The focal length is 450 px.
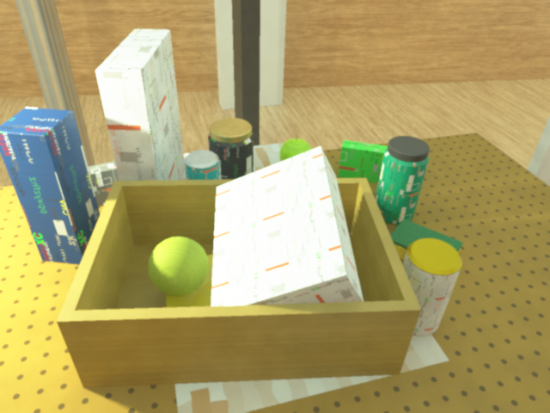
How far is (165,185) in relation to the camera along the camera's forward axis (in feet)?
2.147

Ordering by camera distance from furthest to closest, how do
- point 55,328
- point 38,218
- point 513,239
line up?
point 513,239 > point 38,218 > point 55,328

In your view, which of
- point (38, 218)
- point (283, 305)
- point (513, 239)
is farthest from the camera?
point (513, 239)

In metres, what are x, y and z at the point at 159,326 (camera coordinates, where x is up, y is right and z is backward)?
(-0.126, -0.121, -0.467)

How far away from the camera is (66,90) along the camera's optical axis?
1.850 m

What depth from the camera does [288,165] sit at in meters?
0.590

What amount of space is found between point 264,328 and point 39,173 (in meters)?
0.365

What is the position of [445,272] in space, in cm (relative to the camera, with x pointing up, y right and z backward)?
(-7.7, 20.1, -52.4)

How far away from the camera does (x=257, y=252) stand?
20.40 inches

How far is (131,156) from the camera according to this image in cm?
67.0

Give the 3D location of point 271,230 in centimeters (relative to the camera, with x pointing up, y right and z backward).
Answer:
(-2.8, -0.5, -53.1)

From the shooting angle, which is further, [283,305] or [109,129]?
[109,129]

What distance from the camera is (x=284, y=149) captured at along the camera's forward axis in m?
0.895

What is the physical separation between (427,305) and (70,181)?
1.663ft

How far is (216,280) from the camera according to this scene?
1.705ft

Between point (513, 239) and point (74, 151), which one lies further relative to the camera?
point (513, 239)

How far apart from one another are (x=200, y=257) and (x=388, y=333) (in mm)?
253

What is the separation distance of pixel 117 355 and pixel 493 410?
434 millimetres

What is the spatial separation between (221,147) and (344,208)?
248 mm

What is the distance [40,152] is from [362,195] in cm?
44.1

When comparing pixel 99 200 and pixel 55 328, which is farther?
pixel 99 200

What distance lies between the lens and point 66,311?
0.462 m

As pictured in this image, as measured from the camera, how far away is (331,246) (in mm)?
477
